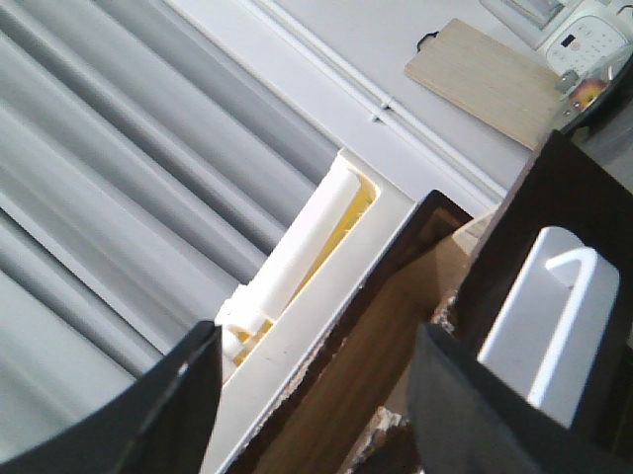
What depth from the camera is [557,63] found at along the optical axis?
1088mm

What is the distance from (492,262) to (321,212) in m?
0.148

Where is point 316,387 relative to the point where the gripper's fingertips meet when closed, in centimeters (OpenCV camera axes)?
(0.0, 6.5, 16.4)

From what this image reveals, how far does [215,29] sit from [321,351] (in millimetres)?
961

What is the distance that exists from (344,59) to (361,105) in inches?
4.52

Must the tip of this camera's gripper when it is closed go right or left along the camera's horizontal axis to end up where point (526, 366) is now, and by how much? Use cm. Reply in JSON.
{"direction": "right", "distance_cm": 8.1}

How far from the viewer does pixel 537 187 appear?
238 mm

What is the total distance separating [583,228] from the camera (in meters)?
0.238

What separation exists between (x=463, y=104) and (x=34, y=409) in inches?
40.19

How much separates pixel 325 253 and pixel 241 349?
85 millimetres

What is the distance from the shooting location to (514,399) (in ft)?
0.268

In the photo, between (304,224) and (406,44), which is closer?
(304,224)

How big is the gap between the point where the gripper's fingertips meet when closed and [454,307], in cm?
9.7

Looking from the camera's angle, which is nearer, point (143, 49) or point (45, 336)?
point (45, 336)

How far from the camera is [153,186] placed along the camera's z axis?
87.5cm

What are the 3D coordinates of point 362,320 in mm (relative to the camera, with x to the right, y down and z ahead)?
(29, 65, 307)

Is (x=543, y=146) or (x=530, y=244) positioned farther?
(x=543, y=146)

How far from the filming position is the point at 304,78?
108.9 cm

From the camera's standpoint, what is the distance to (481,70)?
1.210m

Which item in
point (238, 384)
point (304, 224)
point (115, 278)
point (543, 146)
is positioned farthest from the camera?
point (115, 278)

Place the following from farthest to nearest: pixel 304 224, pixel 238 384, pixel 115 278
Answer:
pixel 115 278
pixel 304 224
pixel 238 384

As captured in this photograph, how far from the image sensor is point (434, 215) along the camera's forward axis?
1.179ft

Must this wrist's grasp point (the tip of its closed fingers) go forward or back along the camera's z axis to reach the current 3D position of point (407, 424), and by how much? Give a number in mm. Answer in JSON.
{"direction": "forward", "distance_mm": 56}

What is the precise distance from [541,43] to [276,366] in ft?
3.575

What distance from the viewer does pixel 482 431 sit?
2.92 inches

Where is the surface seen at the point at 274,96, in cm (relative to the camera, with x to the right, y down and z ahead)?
(-9.3, -26.4, 106.3)

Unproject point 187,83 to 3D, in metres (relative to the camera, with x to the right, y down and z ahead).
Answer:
(-0.262, -0.271, 0.989)
